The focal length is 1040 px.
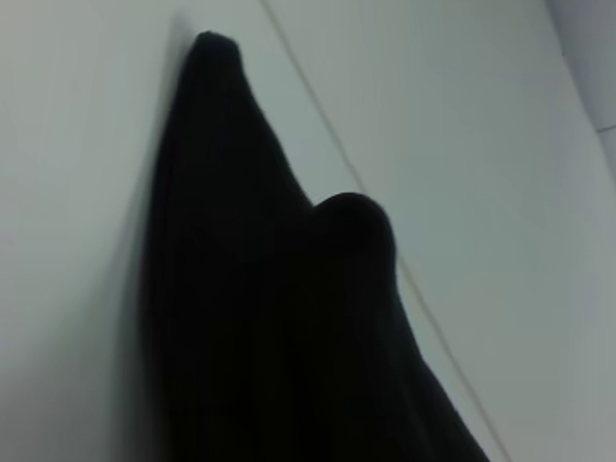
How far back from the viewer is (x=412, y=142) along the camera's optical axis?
0.45 m

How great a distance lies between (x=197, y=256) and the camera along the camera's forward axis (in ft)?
0.79

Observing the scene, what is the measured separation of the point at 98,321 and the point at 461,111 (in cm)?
36.3

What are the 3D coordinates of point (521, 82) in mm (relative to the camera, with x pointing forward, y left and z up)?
(721, -143, 100)

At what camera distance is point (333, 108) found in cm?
36.6

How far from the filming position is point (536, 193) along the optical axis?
2.200 ft

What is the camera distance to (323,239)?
0.885 ft

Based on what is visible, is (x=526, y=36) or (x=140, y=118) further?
(x=526, y=36)

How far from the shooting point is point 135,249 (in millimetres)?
227

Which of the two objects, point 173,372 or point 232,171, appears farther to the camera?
point 232,171

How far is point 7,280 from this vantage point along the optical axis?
0.607 feet

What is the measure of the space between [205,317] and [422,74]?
277mm

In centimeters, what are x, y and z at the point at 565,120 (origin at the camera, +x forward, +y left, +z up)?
(85.9, -20.5, 8.9)

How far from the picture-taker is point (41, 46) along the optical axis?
21.4 cm

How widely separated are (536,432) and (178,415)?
329 mm

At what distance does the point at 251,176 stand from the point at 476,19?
15.65 inches

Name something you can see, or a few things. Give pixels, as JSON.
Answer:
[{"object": "shirt", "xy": [321, 435]}]

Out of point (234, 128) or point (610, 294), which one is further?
point (610, 294)
